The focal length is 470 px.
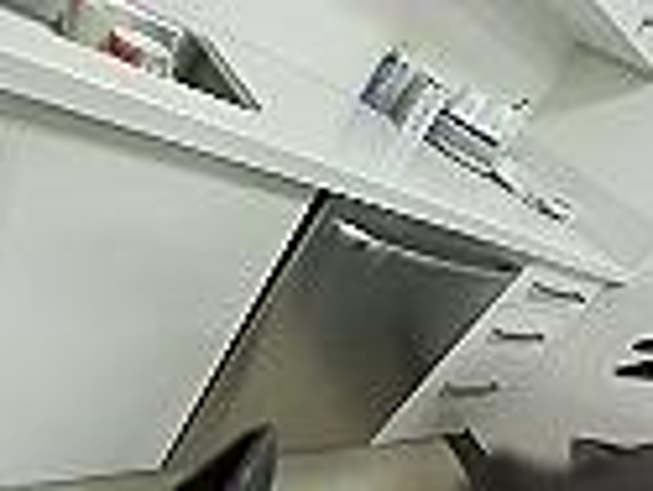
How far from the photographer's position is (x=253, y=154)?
0.619 metres

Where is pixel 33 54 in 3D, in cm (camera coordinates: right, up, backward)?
(-28.5, 18.7, -47.5)

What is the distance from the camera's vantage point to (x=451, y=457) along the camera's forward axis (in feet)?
5.483

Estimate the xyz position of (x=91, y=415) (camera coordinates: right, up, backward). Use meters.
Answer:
(-0.416, -0.302, -0.860)

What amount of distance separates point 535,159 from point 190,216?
139.4cm

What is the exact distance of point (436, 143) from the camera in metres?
1.381

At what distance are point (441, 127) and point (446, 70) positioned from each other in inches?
8.96

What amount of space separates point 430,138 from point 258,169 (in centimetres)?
84.5

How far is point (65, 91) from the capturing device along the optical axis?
1.605ft

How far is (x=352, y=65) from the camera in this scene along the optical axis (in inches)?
51.79

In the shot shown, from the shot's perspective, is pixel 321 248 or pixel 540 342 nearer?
pixel 321 248

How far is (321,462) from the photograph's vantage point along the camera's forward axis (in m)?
1.370

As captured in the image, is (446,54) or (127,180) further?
(446,54)

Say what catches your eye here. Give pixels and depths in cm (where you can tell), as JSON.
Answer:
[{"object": "dishwasher", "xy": [352, 342]}, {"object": "counter", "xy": [232, 122]}, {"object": "bar handle", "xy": [420, 253], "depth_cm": 91.9}, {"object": "white cabinet door", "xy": [101, 300]}]

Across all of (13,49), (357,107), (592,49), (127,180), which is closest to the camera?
(13,49)

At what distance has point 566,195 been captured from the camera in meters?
1.568

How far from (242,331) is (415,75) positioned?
902 mm

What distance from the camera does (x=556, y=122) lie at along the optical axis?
1669 millimetres
